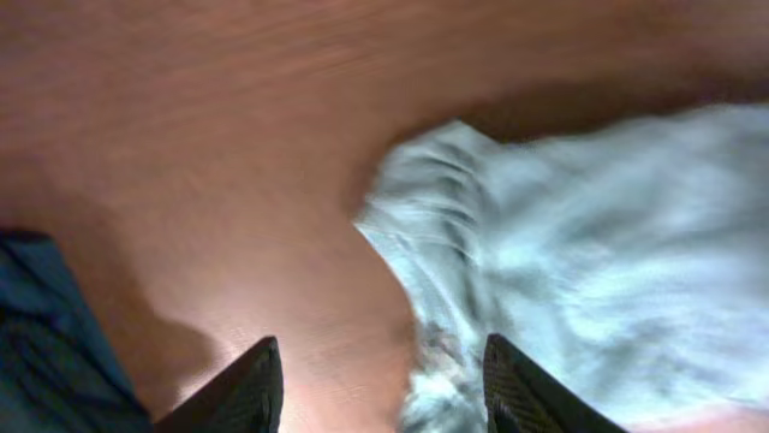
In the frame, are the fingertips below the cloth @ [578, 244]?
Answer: Yes.
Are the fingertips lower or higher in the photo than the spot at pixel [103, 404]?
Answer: The fingertips are higher in the photo.
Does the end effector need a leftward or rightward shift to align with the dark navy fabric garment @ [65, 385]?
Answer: Left for the dark navy fabric garment @ [65, 385].
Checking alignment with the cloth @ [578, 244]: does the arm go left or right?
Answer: right
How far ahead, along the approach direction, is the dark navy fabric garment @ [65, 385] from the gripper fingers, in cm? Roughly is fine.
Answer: About 7 cm.
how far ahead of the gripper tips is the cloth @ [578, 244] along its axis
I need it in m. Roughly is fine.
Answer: I'd say 0.12 m.
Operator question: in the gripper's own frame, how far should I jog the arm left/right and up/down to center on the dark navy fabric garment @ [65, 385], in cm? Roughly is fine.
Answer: It's 17 cm left and 10 cm down in the gripper's frame.
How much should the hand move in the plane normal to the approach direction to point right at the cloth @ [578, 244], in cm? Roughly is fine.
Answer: The sideways and vertical offset from the gripper's axis to the cloth @ [578, 244] is 11 cm right and 4 cm down.
